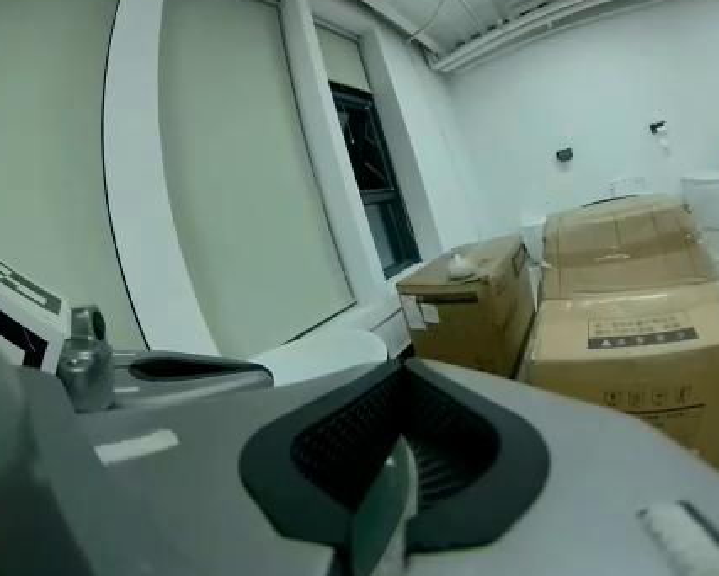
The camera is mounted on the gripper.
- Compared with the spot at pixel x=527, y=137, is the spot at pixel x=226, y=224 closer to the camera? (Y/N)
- Y
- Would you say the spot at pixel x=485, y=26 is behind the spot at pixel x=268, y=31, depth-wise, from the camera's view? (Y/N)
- Y
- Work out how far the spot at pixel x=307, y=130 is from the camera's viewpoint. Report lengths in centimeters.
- approx. 129.7 cm
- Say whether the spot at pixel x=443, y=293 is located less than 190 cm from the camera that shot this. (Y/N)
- Y
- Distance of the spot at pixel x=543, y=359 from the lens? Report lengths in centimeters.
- approx. 48.0 cm
